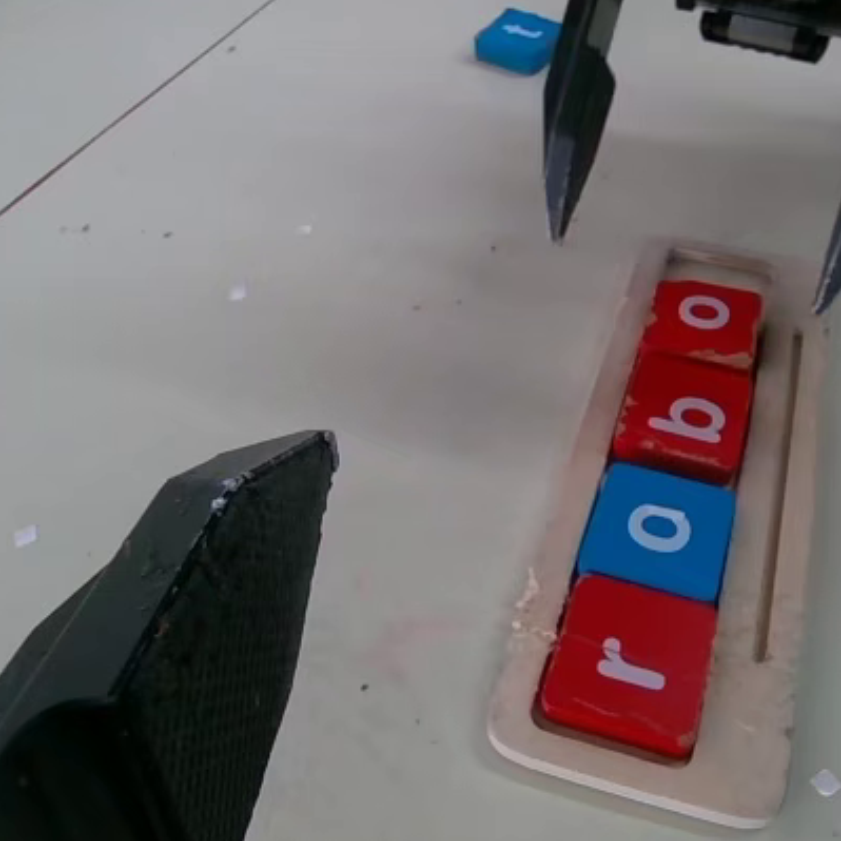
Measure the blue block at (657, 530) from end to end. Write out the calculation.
True span ≈ 3.1 cm
Edges: (591, 516), (727, 546)
Apparent span = √((727 - 591)² + (546 - 516)²) = 139 px
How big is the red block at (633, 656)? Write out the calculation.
True span ≈ 3.1 cm
Edges: (611, 739), (651, 590)
Apparent span = √((651 - 611)² + (739 - 590)²) = 154 px
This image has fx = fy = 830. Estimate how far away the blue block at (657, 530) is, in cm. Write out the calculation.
Distance from the camera = focal length × true span / apparent span = 830 × 3.1 / 139 = 18.5 cm
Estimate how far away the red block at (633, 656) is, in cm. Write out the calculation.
Distance from the camera = focal length × true span / apparent span = 830 × 3.1 / 154 = 16.7 cm
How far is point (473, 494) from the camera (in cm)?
19.8
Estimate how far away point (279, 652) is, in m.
0.082
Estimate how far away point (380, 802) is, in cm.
15.1
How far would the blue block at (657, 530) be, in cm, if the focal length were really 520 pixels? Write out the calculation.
Distance from the camera = focal length × true span / apparent span = 520 × 3.1 / 139 = 11.6 cm
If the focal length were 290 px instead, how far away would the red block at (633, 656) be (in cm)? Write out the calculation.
Distance from the camera = focal length × true span / apparent span = 290 × 3.1 / 154 = 5.8 cm
